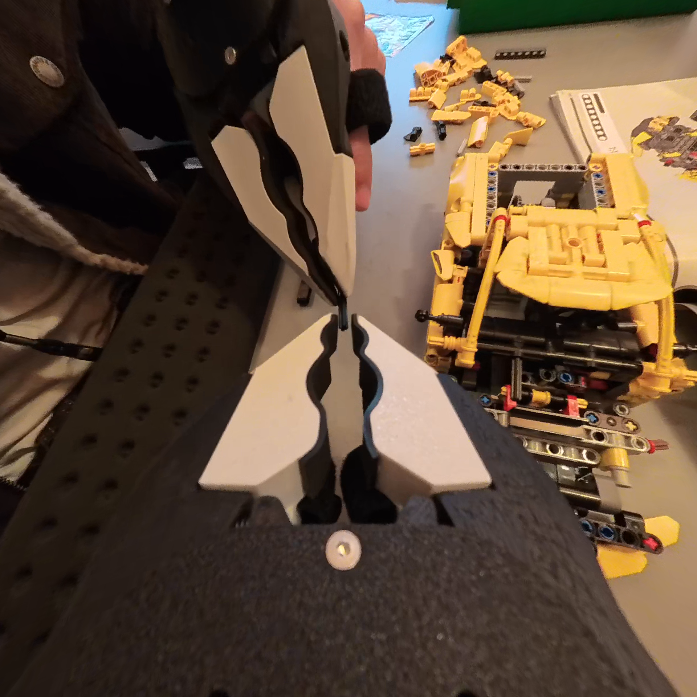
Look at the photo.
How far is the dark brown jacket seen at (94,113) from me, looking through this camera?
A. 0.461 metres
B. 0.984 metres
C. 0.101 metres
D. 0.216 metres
D. 0.216 metres
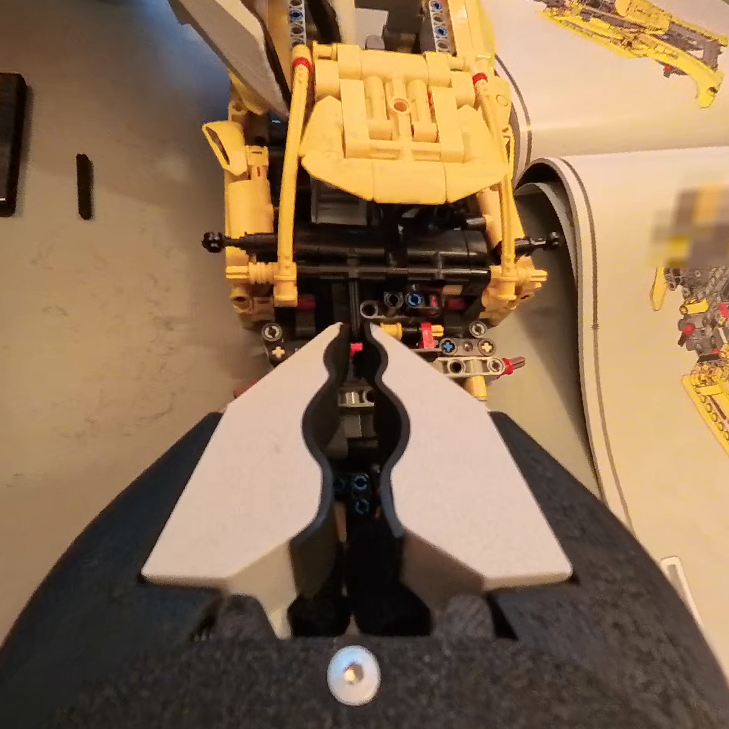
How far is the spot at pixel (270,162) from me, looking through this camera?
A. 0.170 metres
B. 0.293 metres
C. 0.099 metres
A. 0.170 metres
